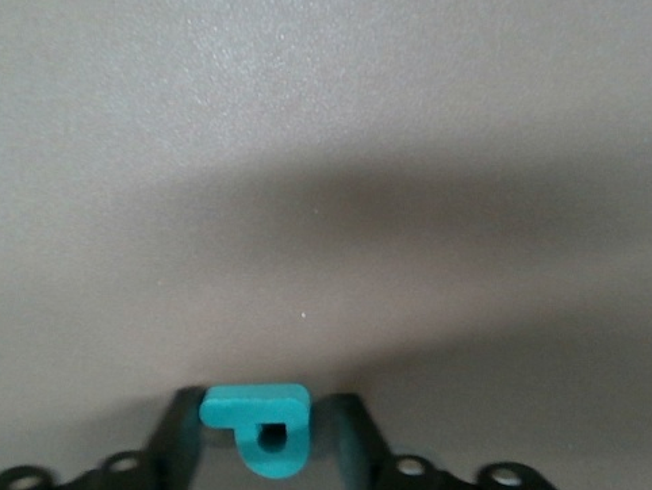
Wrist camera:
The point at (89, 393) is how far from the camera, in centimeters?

Its depth is about 16 centimeters.

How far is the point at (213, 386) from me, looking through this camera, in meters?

Close to 0.16 meters.

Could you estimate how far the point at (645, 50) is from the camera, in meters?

I'd estimate 0.13 meters.

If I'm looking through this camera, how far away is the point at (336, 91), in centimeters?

Somewhere near 14 centimeters.

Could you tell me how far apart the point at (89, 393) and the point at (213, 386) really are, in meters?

0.04 meters or so.

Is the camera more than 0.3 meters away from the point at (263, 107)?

No

